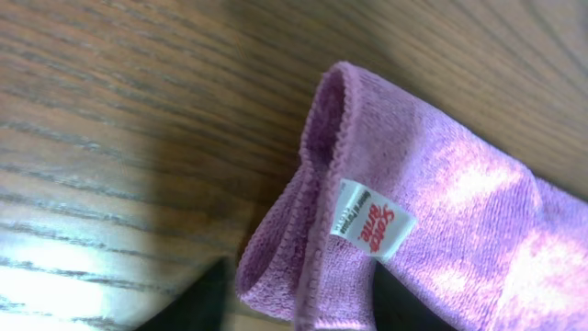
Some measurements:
- Has the point at (225, 17) got more than 0.07 meters of space between it and the camera? (Y/N)
- Y
- How far off is the point at (66, 26) from whoever took this picture? Roughly is fine.
- 0.09 meters
- Give me the depth of the point at (14, 33). Roughly is fine.
- 0.09 meters
- How far from the camera would you say the point at (288, 184) is? Roughly is fine.
- 0.13 meters
- How far is the point at (274, 114) from me, looking through this camera? Roughly is fine.
- 0.12 meters
- Guess how far the point at (50, 279) is from the lens. Roughly is fine.
- 0.10 meters
